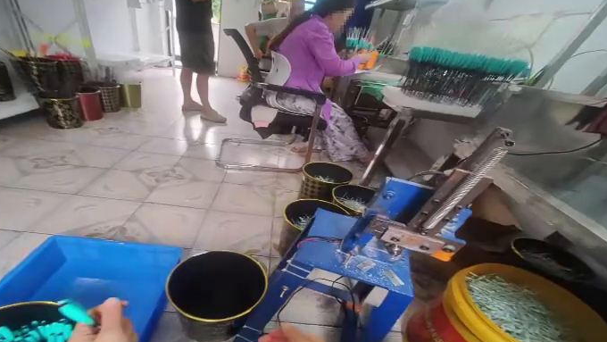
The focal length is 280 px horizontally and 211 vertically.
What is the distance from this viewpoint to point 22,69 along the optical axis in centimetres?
174.5

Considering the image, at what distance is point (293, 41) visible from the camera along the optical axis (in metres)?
1.47

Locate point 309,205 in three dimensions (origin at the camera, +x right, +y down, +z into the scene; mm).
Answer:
(19, 178, 1087)

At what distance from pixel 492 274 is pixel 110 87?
9.009 ft

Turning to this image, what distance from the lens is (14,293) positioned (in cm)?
63.9

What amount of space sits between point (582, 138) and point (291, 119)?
111.0 cm

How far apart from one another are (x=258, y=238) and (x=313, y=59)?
46.69 inches

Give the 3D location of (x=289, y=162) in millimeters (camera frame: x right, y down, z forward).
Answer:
(-110, -74, 2142)

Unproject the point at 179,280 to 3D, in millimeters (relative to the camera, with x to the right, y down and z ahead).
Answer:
(-504, 592, 1052)

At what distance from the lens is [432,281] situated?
115.8 centimetres

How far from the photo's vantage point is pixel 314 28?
143.5 centimetres

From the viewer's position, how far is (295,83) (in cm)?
154.6

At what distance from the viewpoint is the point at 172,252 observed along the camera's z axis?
0.87 m

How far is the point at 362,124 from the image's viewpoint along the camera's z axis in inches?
93.16

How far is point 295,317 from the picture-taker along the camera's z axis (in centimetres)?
84.1

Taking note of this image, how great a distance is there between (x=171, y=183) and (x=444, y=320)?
4.493 ft
